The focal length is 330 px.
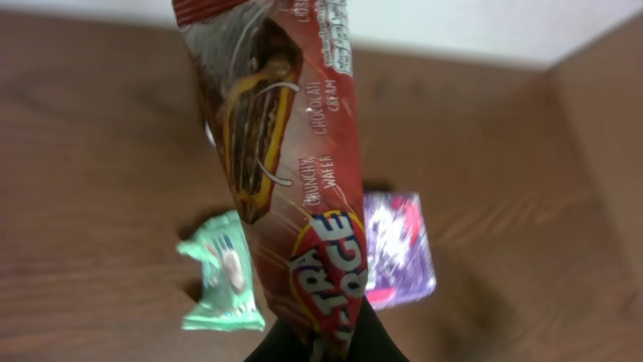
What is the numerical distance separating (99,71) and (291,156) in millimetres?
396

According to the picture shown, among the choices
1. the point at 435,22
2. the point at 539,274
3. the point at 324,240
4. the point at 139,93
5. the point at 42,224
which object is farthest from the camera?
the point at 539,274

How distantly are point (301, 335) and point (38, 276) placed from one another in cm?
33.9

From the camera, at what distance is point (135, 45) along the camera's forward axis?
0.38m

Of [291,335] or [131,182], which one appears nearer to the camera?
[291,335]

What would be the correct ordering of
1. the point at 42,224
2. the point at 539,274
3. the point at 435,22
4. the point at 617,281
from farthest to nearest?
the point at 617,281 → the point at 539,274 → the point at 435,22 → the point at 42,224

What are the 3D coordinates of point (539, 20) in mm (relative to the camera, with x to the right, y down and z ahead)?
(381, -286, 573)

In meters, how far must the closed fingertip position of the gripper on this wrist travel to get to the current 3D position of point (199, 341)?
0.29

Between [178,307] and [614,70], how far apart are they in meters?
0.90

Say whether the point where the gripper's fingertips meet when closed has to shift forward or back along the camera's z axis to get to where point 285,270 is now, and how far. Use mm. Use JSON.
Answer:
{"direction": "back", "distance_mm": 29}

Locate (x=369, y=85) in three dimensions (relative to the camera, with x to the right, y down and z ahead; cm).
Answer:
(7.1, -15.1, 51.6)

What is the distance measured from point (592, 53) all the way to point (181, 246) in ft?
2.90

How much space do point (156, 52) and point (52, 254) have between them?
0.24 m

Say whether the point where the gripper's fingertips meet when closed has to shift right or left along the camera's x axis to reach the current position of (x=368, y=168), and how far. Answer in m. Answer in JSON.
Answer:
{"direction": "right", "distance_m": 0.064}

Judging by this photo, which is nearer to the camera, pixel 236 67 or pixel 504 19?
pixel 236 67

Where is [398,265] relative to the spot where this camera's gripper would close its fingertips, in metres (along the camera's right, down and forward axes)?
(0.087, 0.064, 0.282)

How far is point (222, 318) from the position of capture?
30.4 centimetres

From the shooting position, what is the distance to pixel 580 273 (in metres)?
0.61

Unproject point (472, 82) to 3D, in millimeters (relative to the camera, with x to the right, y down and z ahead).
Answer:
(288, -191, 630)

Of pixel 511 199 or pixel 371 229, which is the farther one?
pixel 511 199

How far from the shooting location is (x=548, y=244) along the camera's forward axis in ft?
1.94

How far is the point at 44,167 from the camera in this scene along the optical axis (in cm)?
31.2

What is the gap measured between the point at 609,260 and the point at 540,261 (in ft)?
0.72

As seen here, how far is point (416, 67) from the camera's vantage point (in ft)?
1.88

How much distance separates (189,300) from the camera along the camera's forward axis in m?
0.33

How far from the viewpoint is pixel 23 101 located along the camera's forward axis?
1.049 feet

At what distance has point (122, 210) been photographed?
1.081 feet
